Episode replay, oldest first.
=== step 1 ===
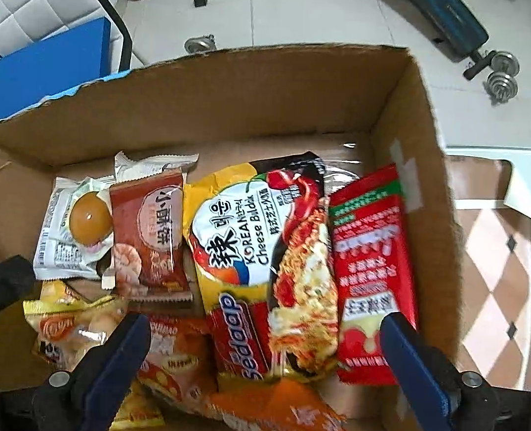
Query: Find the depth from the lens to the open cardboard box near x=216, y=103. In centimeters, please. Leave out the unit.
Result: 21.2
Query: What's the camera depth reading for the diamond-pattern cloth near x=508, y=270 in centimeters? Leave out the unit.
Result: 23.7
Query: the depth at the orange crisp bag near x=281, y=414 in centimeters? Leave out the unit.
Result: 16.4
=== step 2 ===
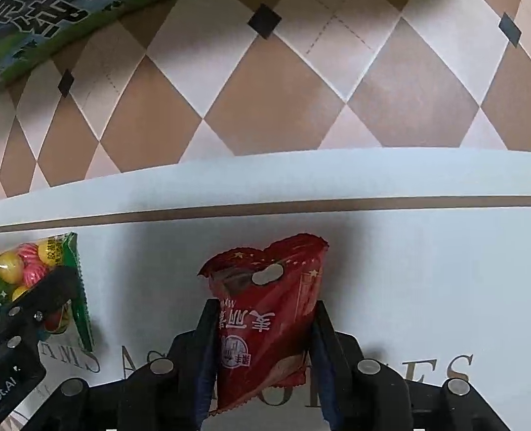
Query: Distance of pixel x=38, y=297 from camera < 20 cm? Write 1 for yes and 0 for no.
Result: 1
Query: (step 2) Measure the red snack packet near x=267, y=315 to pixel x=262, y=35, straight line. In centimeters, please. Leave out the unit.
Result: 11.2
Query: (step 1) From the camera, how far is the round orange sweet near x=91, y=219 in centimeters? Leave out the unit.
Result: 23.2
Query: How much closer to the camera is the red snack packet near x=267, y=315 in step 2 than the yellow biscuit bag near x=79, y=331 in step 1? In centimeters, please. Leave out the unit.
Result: 10.7
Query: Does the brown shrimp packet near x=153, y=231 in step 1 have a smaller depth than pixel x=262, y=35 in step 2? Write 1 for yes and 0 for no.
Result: 0
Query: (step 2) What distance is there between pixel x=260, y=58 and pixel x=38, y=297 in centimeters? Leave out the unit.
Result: 13.9
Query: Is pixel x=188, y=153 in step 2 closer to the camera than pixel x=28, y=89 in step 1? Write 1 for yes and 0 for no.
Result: 1
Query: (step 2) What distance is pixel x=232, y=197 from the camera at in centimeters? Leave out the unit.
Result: 12.8
